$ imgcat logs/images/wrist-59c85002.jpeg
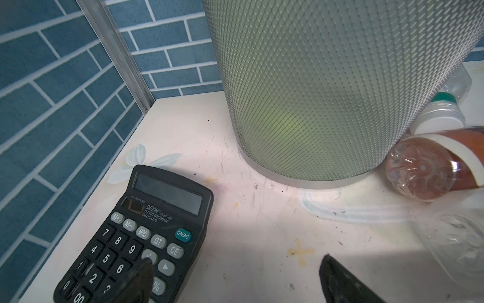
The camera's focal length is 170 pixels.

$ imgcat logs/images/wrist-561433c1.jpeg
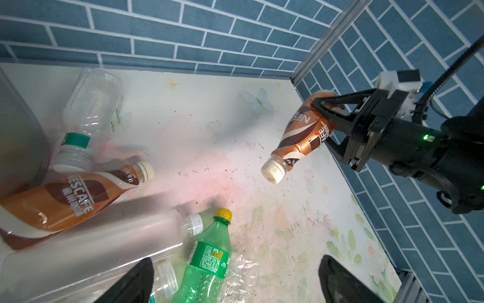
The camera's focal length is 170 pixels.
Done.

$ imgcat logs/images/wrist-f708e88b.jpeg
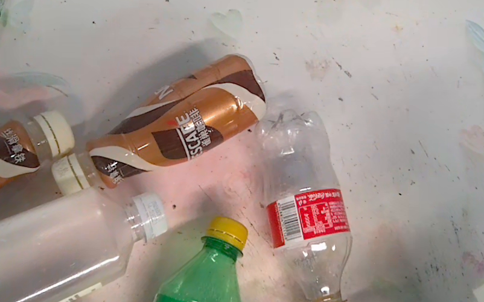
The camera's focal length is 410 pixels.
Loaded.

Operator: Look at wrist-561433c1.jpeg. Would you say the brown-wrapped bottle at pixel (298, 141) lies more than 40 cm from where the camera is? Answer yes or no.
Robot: No.
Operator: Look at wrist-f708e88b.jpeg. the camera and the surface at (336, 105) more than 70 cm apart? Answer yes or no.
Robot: No.
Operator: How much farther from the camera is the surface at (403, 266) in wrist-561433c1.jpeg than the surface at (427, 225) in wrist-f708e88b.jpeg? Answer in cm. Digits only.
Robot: 14.9
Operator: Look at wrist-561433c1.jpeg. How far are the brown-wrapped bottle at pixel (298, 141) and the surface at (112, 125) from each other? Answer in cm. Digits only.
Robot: 29.9
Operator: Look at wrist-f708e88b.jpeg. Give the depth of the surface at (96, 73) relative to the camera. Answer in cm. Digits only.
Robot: 35.7
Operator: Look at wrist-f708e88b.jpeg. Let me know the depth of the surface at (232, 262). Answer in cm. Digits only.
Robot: 29.4
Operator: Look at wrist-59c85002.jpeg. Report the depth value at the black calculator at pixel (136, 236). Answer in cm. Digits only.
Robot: 17.7
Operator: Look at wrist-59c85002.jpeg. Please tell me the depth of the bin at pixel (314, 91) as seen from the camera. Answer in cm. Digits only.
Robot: 12.2
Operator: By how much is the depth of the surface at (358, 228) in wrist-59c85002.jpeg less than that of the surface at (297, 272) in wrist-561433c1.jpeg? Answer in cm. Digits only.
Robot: 19.2
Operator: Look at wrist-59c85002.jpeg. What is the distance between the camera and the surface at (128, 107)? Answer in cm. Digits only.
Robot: 41.9
